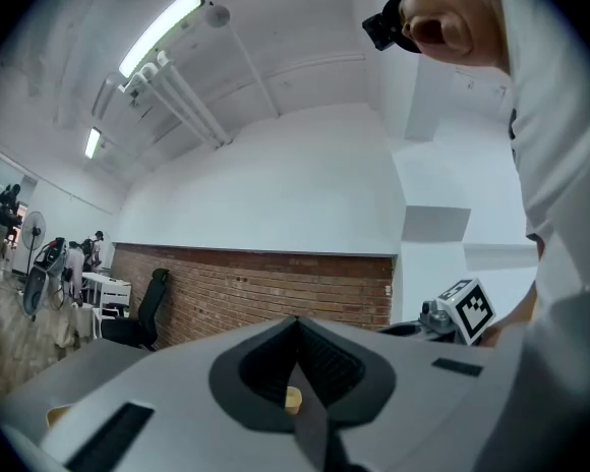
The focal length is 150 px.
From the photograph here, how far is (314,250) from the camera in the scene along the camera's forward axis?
952 millimetres

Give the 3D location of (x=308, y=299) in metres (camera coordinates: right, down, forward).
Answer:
(0.094, 0.431, 0.987)

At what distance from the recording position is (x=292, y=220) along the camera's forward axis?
106.7cm

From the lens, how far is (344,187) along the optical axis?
3.392 ft

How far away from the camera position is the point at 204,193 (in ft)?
4.907

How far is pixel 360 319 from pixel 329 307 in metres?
0.217

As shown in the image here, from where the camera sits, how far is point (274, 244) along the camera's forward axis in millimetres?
1047

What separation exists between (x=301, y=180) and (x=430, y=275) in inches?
41.63

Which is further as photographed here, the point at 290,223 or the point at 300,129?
the point at 300,129

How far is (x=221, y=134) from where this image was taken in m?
1.577

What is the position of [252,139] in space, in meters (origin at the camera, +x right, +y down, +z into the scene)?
(-0.480, -1.110, 1.571)

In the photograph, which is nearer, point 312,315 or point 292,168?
point 312,315

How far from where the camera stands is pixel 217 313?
114.5 cm

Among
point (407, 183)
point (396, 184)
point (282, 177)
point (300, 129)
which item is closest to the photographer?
point (407, 183)

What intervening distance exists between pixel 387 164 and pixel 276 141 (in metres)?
1.064

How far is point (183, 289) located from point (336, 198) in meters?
1.694

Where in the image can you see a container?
(293, 397)

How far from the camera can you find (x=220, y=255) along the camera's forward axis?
1.328m
